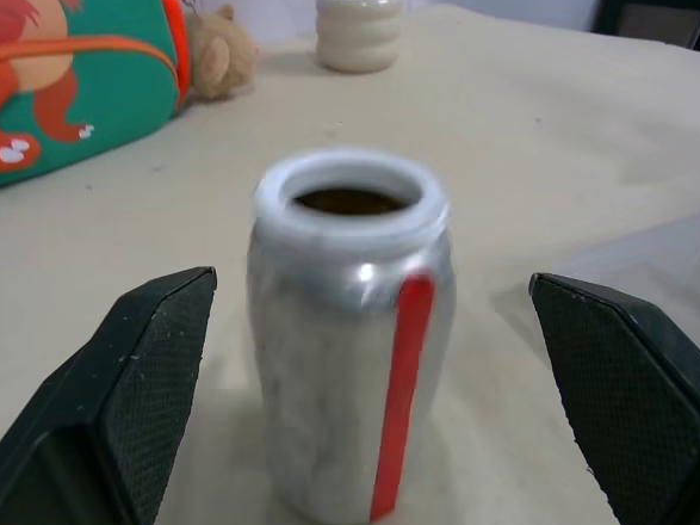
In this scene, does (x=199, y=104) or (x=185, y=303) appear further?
(x=199, y=104)

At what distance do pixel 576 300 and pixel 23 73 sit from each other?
398mm

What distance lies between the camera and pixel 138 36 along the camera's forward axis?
38.3 cm

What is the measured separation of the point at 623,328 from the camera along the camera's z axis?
0.072 meters

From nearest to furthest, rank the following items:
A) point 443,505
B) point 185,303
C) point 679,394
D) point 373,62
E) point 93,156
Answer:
point 679,394 < point 185,303 < point 443,505 < point 93,156 < point 373,62

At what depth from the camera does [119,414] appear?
0.060m

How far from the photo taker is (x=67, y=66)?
34.9cm

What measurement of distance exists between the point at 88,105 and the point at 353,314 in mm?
366

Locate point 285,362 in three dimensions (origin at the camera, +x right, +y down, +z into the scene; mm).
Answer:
(-15, 23, 111)

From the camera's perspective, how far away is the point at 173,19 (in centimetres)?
41.1

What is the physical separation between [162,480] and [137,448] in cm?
1.2

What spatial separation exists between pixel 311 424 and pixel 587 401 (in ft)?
0.214

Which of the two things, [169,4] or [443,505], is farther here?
[169,4]

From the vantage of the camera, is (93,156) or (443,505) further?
(93,156)

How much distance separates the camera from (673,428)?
0.062m

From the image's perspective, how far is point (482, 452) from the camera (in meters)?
0.173

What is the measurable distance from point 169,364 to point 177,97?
1.367 feet

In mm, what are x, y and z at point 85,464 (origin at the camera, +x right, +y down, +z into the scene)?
(-33, 25, 58)

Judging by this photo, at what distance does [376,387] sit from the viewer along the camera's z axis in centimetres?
10.9

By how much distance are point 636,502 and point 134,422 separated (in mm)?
72

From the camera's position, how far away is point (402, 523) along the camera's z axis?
15.4 centimetres

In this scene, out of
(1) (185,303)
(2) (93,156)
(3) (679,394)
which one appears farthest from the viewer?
(2) (93,156)

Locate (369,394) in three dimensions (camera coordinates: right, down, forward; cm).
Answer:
(0.4, 3.0, 11.0)
